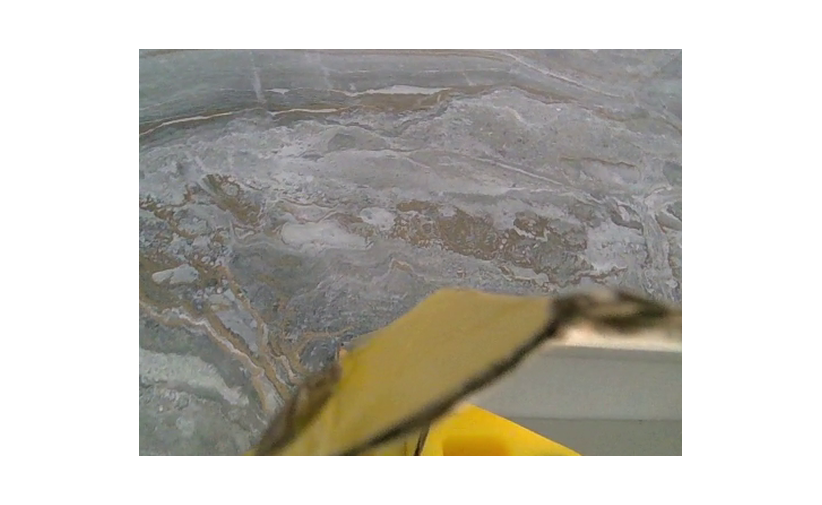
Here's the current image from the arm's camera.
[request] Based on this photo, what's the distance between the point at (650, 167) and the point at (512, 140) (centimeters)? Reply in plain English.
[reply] They're about 11.6cm apart.
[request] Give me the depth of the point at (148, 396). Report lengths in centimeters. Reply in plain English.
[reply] Roughly 15.4cm from the viewpoint.
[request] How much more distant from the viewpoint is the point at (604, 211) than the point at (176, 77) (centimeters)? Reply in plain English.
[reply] Around 6.8cm deeper.
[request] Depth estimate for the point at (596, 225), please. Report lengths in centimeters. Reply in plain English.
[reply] About 27.4cm.
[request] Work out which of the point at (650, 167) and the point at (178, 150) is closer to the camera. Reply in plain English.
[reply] the point at (178, 150)
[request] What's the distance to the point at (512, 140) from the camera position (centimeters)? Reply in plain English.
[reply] 28.2cm from the camera.
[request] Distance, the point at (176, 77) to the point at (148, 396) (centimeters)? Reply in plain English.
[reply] Close to 15.3cm.
